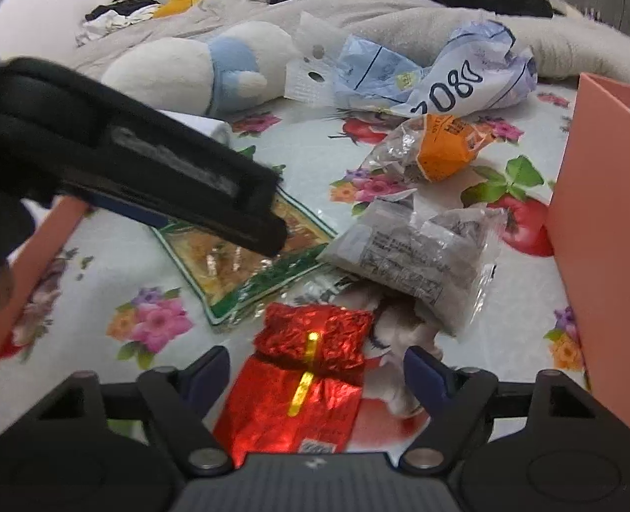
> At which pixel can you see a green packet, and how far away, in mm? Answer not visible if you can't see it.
(237, 275), 218 millimeters
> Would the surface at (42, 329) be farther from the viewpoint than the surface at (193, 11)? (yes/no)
no
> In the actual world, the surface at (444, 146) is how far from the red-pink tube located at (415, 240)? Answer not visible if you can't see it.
not visible
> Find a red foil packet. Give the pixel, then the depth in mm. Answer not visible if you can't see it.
(307, 384), 158 millimeters
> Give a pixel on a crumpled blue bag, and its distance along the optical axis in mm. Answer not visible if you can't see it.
(436, 81), 307 millimeters
